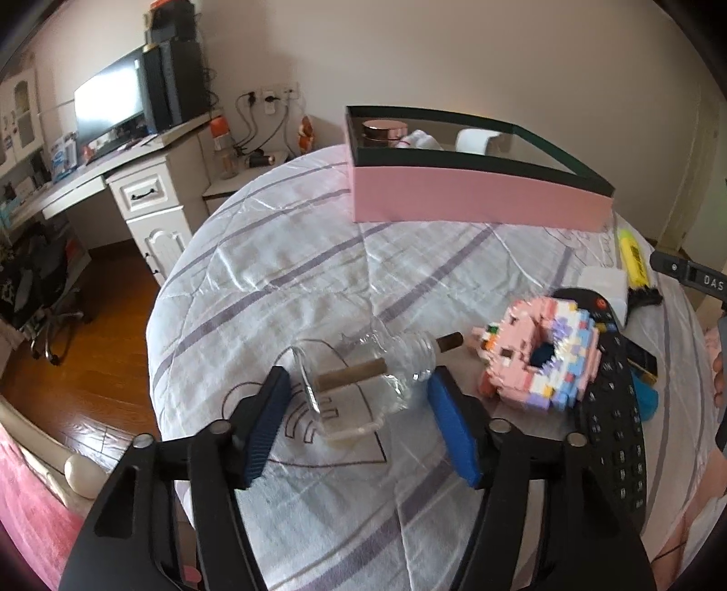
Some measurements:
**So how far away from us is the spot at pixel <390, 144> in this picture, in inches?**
9.3 in

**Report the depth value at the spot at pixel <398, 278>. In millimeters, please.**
163 mm

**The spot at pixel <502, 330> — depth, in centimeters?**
11.2 cm

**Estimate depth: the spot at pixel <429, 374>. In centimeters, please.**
10.8 cm

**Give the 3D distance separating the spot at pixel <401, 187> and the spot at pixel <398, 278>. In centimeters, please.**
7.5 cm

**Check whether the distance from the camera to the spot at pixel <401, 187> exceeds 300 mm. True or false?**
false

